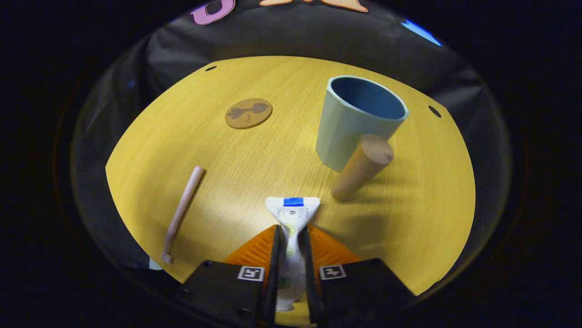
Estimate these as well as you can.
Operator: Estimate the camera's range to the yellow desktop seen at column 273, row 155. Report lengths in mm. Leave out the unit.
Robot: 199
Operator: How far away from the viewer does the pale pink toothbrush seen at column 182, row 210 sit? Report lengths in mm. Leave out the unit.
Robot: 154
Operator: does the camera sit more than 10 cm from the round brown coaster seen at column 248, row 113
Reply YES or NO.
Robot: YES
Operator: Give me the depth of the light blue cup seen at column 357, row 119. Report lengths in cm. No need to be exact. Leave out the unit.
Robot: 10
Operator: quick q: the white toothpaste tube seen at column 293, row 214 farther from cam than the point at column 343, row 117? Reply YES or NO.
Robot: YES
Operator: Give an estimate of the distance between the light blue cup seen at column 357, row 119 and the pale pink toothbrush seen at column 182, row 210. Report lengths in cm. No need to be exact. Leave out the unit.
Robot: 24
